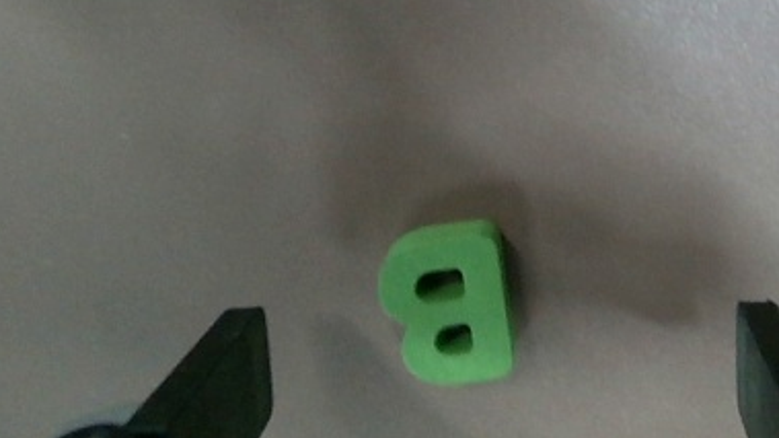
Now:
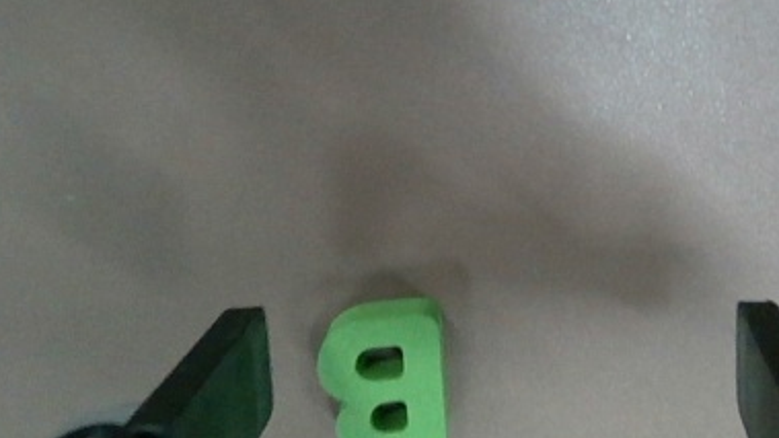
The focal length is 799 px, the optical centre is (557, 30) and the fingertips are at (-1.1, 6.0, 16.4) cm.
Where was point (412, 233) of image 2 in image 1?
[464, 154]
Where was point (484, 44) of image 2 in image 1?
out of view
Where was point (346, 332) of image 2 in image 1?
[405, 255]
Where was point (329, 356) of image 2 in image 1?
[389, 280]
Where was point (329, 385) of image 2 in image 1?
[391, 309]
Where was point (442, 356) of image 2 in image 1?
[504, 280]
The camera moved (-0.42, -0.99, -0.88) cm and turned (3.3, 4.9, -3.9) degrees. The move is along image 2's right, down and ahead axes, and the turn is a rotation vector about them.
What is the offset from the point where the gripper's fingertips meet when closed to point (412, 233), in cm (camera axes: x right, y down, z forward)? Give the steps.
Same point in image 1: (464, 154)
Lens distortion: small
With the camera's turn undone = (464, 154) rotated by (-3.3, -4.9, 3.9) degrees = (382, 195)
Shift in y = 195 - 233 = -38 px
Pixels from centre = 195 - 30 = 165 px
Depth = (focal length × move down - pixels from centre × move ahead) / shift = (799 × (-0.99) - 165 × (-0.88)) / (-38) = (-791.01 - (-145.2)) / (-38) = -645.81 / (-38) = 17.0 cm
Right of the camera = (x - centre x) × depth / focal length = (412 - 557) × 17.0 / 799 = -3.1 cm
Down from the camera = (y - centre y) × depth / focal length = (233 - 30) × 17.0 / 799 = 4.3 cm
Offset = (right, down, depth) - fingertips = (-3.1, 4.3, 17.0) - (-1.1, 6.0, 16.4) = (-2.0, -1.7, 0.6) cm
Between the fingers? maybe
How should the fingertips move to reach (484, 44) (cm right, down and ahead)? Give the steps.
Same point in image 1: out of view, so can't triangulate
Depth ≈ 16.2 cm
Right of the camera = (x - centre x) × depth / focal length = (484 - 557) × 16.2 / 799 = -1.5 cm
Down from the camera = (y - centre y) × depth / focal length = (44 - 30) × 16.2 / 799 = 0.3 cm
Offset = (right, down, depth) - fingertips = (-1.5, 0.3, 16.2) - (-1.1, 6.0, 16.4) = (-0.4, -5.7, -0.2) cm
Between the fingers? no
